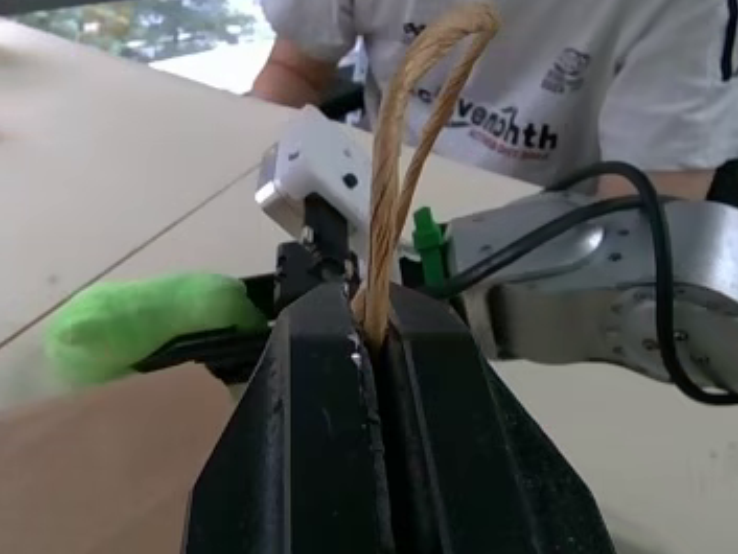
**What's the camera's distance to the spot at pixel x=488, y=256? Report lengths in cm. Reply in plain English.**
32.3 cm, roughly.

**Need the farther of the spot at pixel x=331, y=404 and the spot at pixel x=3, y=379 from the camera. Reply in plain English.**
The spot at pixel x=3, y=379 is the farther one.

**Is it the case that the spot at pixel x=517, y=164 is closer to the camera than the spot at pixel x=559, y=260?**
No

